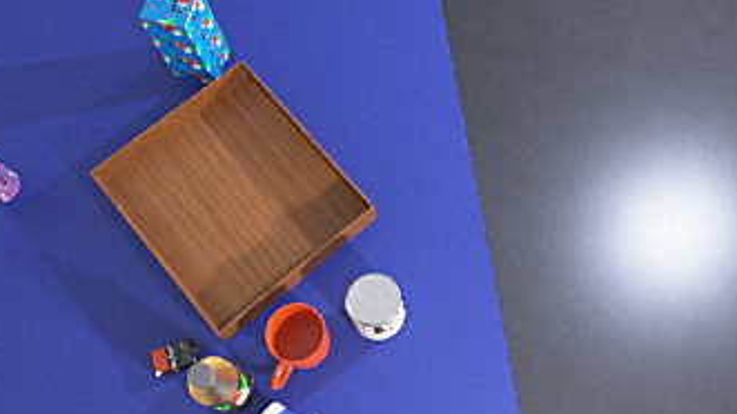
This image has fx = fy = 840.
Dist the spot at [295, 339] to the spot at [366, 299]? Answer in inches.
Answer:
6 inches
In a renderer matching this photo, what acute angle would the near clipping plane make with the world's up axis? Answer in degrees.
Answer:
71 degrees
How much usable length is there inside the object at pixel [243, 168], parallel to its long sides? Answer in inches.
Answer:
12 inches
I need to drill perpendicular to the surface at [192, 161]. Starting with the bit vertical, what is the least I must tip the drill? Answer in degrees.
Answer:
0 degrees
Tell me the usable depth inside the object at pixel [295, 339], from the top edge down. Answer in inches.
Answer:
3 inches
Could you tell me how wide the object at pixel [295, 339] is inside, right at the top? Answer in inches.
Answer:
3 inches
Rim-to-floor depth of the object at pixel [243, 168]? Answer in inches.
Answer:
2 inches
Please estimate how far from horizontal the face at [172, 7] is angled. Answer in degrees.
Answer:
0 degrees
